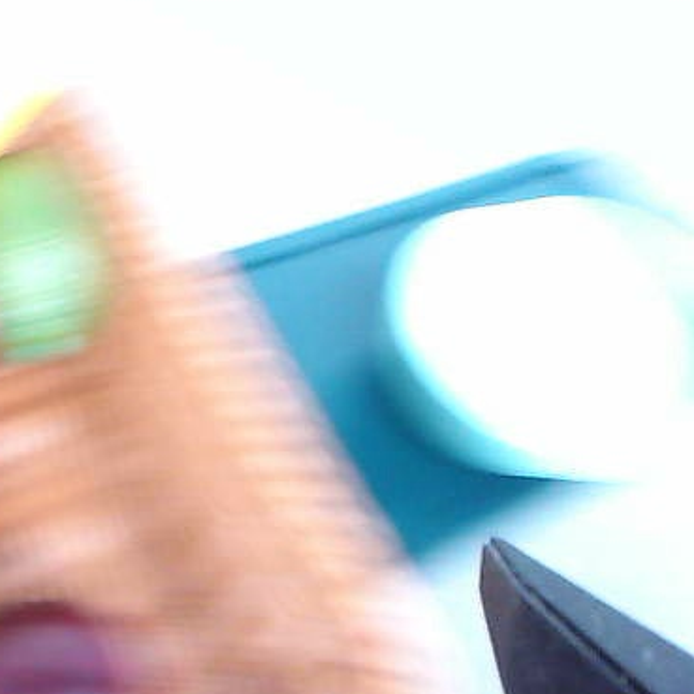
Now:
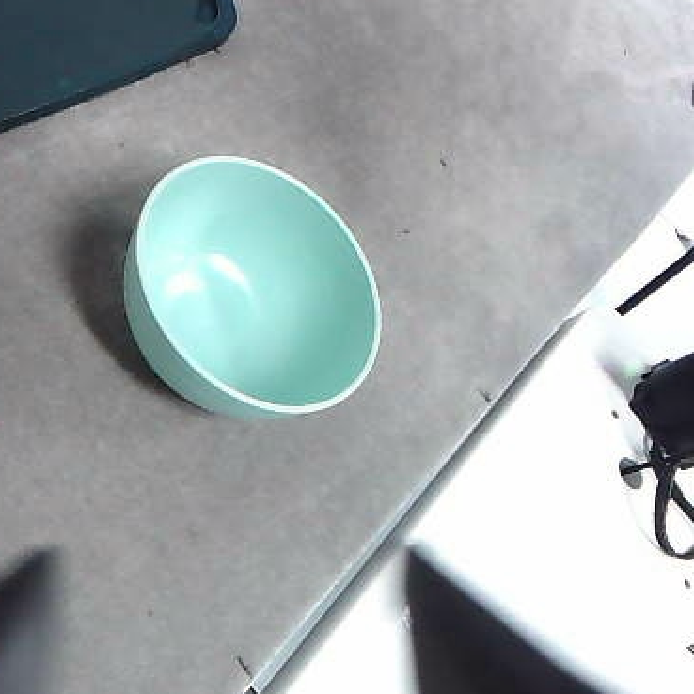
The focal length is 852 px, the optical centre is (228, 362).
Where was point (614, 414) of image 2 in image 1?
out of view
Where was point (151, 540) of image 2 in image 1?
out of view
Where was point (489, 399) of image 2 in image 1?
out of view
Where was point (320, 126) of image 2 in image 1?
out of view
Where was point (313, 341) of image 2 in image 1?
out of view
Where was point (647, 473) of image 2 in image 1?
out of view
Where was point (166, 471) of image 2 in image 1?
out of view
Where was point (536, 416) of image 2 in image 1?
out of view
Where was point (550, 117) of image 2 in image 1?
out of view
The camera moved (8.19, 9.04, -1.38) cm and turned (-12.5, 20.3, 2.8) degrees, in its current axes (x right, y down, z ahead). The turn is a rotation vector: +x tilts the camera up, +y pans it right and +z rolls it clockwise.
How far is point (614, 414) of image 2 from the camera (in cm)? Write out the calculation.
Match in image 1: out of view, so can't triangulate
Depth by eye ≈ 53.2 cm
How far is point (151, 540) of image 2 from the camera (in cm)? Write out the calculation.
Match in image 1: out of view, so can't triangulate
Depth by eye ≈ 35.0 cm
